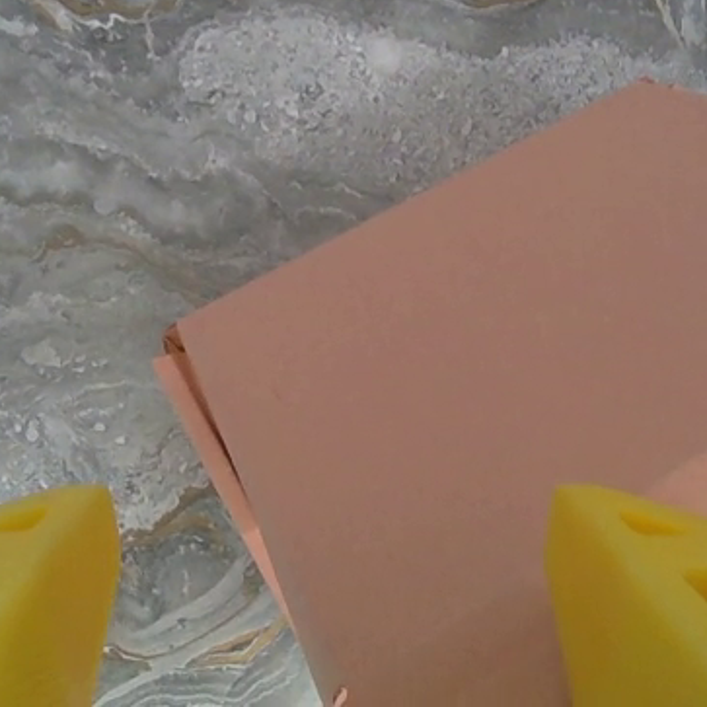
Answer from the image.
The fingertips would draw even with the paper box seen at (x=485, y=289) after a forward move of 6.4 cm.
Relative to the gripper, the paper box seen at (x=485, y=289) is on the right.
